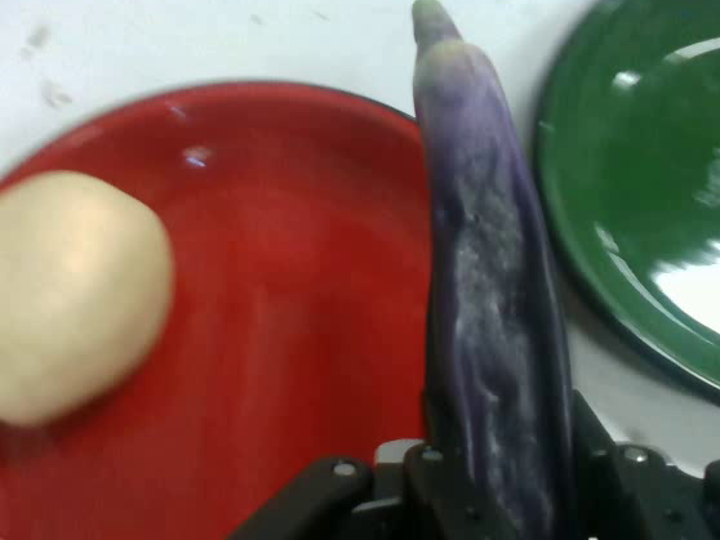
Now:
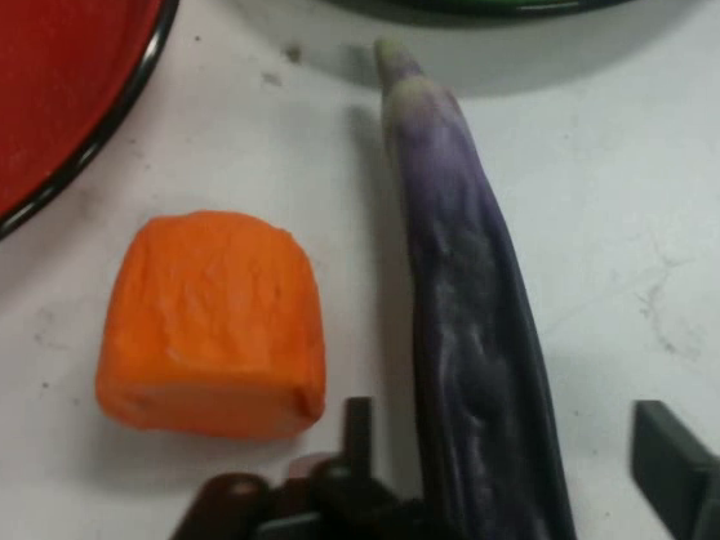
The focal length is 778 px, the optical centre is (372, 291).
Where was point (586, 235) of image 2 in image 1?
out of view
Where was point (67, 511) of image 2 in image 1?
out of view
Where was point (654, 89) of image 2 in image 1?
out of view
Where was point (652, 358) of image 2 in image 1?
out of view
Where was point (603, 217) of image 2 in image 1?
out of view
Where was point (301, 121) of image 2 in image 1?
hidden
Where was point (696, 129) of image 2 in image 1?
out of view
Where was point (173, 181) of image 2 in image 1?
out of view
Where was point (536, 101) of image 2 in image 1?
out of view
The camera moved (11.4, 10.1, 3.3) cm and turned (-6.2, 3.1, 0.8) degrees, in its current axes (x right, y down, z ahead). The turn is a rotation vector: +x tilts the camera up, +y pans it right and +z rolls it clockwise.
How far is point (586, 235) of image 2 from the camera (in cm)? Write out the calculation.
In image 1: out of view, so can't triangulate
Depth ≈ 24.6 cm
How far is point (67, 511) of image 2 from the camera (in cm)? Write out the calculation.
In image 1: out of view, so can't triangulate
Depth ≈ 22.6 cm
